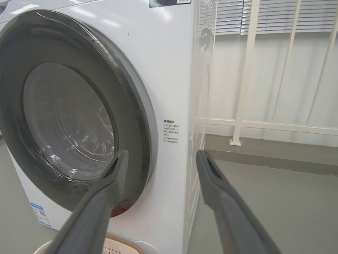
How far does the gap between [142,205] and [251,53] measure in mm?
1051

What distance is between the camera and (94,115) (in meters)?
0.433

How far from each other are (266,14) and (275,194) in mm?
993

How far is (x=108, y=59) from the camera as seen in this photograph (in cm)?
29.1

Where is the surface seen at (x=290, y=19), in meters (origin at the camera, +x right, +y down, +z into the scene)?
(0.669, -0.594, 1.023)

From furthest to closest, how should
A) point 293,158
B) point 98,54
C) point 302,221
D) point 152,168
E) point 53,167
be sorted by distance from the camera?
point 293,158 → point 302,221 → point 53,167 → point 152,168 → point 98,54

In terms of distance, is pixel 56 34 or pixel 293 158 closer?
pixel 56 34

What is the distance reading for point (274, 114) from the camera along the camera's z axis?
116.2 cm

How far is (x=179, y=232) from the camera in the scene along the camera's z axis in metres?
0.423

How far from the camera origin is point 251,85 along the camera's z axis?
4.072 feet

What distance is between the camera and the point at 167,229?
430 mm

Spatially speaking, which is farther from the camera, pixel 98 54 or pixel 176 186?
pixel 176 186

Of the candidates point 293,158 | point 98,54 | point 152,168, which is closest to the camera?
point 98,54

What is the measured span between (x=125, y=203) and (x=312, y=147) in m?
1.394

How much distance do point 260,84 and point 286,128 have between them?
0.338 metres

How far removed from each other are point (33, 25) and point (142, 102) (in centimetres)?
25.9

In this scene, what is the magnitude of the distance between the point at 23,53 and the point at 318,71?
4.716 feet

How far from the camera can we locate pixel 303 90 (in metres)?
1.151

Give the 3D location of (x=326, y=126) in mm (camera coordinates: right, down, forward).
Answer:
(1017, -5, 1157)

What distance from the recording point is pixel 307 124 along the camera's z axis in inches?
44.83

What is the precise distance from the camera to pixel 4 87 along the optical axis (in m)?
0.416

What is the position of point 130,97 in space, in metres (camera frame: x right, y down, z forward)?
(-0.067, -0.050, 0.300)
